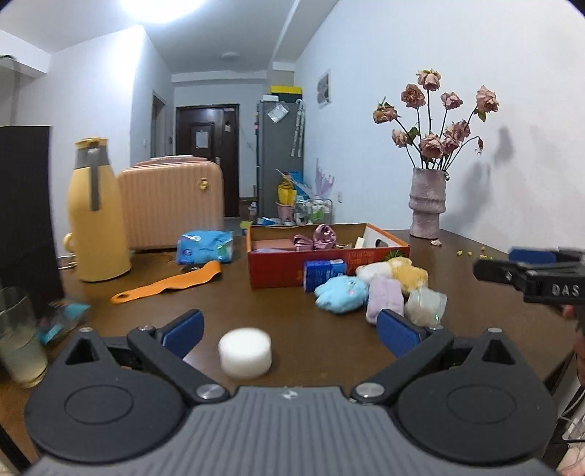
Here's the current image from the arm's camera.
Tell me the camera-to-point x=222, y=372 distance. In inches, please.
About 10.8 in from the camera.

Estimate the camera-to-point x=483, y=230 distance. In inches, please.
Approximately 31.4 in.

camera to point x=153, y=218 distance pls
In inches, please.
Somewhere near 25.5 in.

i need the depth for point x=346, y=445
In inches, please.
Close to 1.6 in.

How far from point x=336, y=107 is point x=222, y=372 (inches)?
Just about 88.8 in.

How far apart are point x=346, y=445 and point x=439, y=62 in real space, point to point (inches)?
Estimated: 51.4 in.

